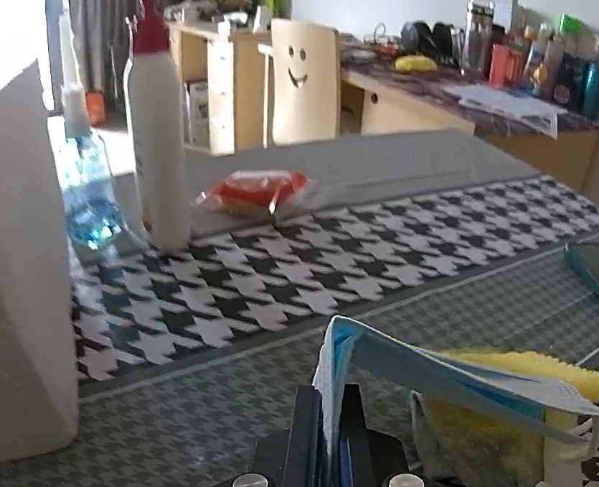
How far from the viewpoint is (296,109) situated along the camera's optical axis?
4.056ft

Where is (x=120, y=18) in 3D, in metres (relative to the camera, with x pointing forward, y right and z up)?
(2.929, -1.395, 1.771)

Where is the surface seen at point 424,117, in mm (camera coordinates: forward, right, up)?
(807, 237, 246)

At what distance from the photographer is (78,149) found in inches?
11.75

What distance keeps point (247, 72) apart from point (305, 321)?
1.601 meters

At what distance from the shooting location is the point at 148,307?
0.909ft

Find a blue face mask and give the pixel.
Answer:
[380, 359]

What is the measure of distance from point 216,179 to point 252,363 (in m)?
0.245

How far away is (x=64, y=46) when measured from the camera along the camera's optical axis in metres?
2.933

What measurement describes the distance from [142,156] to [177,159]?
0.085 ft

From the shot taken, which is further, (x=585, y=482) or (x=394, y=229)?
(x=394, y=229)

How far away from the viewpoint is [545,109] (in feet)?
2.872

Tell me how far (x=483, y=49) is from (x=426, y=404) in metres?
1.155

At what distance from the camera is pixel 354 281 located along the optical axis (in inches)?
12.19

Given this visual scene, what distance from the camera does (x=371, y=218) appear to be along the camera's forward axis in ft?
1.264

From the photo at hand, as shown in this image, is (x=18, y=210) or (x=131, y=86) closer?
(x=18, y=210)

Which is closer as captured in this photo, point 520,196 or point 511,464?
point 511,464

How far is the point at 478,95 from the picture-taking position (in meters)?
0.874
